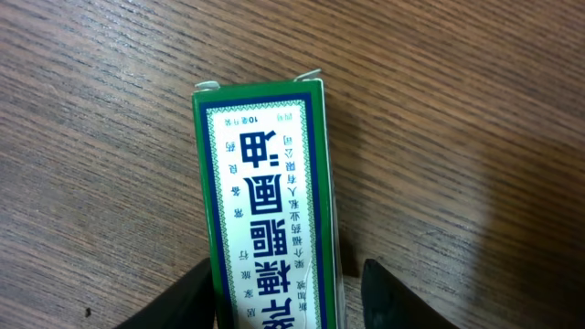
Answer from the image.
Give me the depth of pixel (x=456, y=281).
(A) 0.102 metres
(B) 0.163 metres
A
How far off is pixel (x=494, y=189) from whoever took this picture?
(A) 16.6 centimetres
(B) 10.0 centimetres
B
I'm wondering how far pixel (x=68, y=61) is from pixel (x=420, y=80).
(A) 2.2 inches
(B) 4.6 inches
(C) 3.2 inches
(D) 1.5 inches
B
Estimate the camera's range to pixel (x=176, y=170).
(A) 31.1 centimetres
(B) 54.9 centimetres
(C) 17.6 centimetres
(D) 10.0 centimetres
D
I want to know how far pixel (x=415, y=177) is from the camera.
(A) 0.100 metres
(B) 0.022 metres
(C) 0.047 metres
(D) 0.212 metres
A
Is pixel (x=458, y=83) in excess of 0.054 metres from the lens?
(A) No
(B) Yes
B
